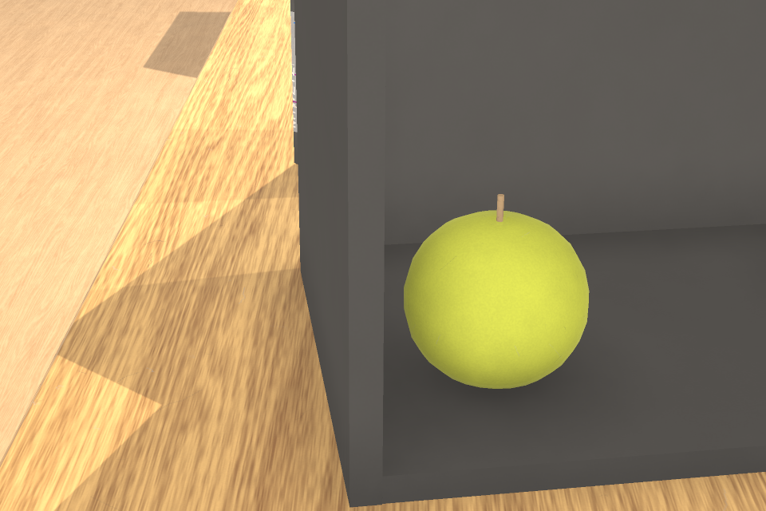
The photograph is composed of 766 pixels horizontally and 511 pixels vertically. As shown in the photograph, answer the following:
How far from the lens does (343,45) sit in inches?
14.65

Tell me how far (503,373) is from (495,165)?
6.46 inches

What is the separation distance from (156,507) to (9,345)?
59.06 inches

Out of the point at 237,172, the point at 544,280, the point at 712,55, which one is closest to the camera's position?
the point at 544,280

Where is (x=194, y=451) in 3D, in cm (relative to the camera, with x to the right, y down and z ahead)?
(-7.0, 7.2, 46.1)

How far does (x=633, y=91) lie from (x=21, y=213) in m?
1.890

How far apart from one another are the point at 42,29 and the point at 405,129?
3.152m

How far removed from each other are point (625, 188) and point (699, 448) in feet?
0.636

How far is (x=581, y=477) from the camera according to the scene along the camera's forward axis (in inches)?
17.35

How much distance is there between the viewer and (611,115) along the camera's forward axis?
0.593 meters

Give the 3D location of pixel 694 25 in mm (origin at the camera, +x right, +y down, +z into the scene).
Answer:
(145, -106, 581)

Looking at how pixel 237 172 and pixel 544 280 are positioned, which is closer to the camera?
pixel 544 280

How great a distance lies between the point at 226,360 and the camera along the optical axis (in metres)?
0.523

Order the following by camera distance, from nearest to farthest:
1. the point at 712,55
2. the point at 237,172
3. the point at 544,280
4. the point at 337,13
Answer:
the point at 337,13 < the point at 544,280 < the point at 712,55 < the point at 237,172

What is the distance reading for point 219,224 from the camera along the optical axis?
653mm

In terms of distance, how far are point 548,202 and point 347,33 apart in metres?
0.265

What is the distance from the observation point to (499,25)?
0.567m

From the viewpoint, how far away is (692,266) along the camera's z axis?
1.915 ft

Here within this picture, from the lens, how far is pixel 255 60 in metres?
0.936

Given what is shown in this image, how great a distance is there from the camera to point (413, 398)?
474 mm

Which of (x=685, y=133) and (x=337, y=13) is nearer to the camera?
(x=337, y=13)

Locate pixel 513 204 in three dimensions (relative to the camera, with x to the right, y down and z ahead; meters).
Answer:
(0.063, -0.025, 0.605)

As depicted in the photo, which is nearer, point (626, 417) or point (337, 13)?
point (337, 13)
